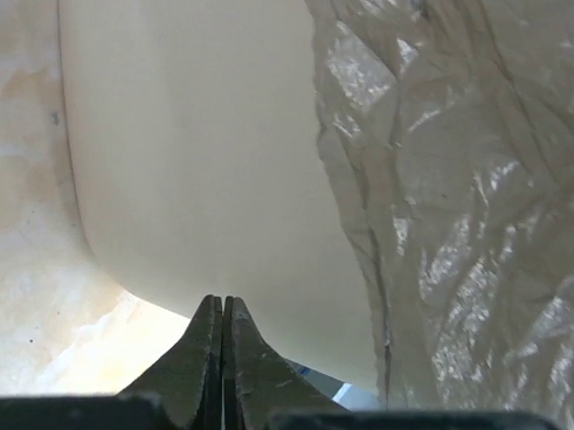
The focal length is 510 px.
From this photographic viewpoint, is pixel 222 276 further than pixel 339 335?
Yes

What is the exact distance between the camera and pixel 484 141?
0.101 m

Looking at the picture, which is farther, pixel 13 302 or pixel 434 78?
pixel 13 302

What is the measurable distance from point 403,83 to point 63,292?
167 mm

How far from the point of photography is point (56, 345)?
0.205m

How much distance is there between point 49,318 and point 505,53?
0.189 m

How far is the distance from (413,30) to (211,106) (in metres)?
0.063

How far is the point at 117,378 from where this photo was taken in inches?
9.42

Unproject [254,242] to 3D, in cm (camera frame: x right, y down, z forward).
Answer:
(-1.0, 0.8, 14.5)

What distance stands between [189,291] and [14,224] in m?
0.075

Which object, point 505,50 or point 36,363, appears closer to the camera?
point 505,50

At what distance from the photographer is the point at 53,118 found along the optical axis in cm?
19.2

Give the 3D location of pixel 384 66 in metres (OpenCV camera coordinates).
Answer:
(0.019, -0.030, 0.106)

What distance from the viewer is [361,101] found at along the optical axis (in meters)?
0.110

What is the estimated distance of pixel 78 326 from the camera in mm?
215

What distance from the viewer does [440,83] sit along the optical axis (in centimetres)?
10.3

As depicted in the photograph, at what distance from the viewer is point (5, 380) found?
186mm
